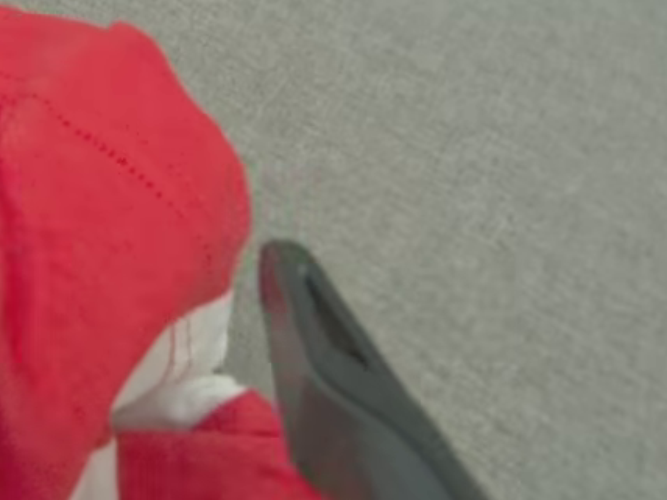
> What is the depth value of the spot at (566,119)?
Around 23cm
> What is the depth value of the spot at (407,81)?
Around 22cm
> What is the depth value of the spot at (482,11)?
Around 24cm
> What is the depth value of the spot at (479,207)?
Around 20cm
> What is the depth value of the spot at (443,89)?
Around 22cm
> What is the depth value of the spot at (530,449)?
Around 18cm
